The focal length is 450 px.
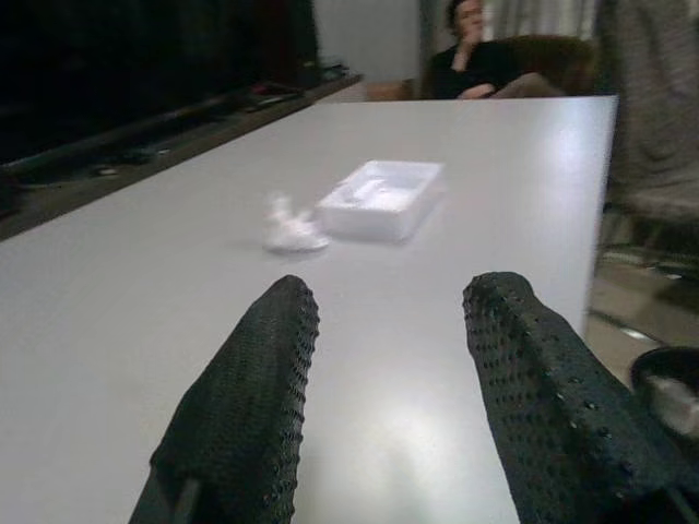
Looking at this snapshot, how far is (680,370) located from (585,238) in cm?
68.5

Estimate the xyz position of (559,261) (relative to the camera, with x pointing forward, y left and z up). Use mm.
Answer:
(385, -177, 0)

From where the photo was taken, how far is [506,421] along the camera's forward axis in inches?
3.06

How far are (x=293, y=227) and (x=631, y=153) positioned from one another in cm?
97.0

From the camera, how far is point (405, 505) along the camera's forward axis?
216mm

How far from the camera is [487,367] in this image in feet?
0.29

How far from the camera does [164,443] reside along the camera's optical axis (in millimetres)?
61

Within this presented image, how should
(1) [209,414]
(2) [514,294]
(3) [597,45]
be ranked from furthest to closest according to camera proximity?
(3) [597,45], (2) [514,294], (1) [209,414]

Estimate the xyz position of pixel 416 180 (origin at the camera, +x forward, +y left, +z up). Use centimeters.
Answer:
(55.2, -7.6, 10.0)

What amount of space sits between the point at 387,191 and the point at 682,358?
2.400ft

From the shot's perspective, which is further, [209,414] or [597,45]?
[597,45]

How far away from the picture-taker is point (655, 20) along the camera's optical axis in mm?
1075

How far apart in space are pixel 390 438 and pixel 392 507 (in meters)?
0.04

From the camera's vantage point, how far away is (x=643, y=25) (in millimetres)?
1048

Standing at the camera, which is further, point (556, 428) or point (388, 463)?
point (388, 463)

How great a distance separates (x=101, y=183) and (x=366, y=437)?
1105mm

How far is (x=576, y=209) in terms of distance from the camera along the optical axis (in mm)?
464

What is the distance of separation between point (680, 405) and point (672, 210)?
0.44 metres

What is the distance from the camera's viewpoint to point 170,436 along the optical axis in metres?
0.06

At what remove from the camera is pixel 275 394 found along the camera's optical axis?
0.06 metres

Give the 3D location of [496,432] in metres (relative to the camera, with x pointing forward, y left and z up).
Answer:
(0.085, -0.027, -0.033)

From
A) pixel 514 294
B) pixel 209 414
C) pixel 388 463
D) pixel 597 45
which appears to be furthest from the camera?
pixel 597 45

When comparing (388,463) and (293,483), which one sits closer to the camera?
(293,483)
